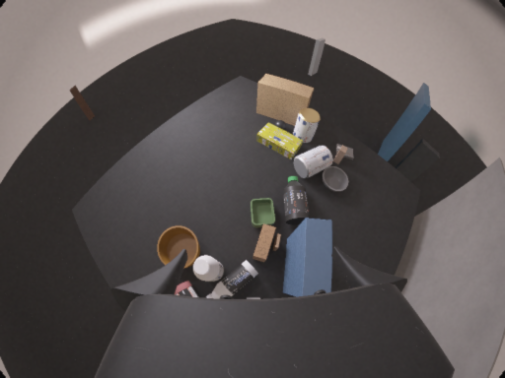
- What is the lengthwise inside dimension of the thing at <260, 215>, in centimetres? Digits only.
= 6.9
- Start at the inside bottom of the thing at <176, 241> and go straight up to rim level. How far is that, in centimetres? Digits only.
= 4.3
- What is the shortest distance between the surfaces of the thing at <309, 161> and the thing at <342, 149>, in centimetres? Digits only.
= 4.1
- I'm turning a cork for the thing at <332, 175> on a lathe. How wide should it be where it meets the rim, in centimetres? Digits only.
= 8.1
